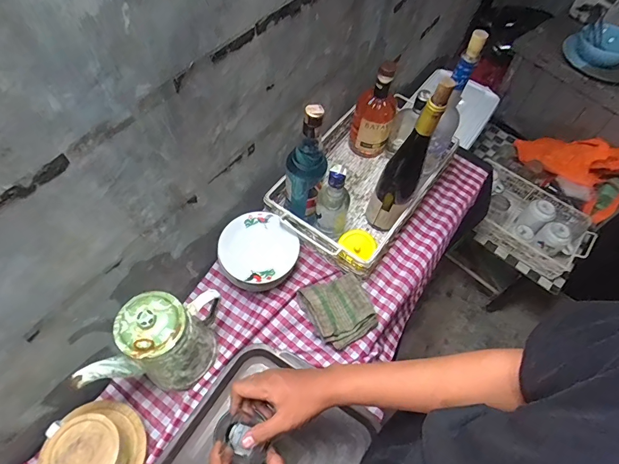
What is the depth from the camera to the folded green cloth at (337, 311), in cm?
70.5
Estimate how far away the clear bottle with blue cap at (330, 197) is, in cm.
71.7
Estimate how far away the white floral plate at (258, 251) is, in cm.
71.0
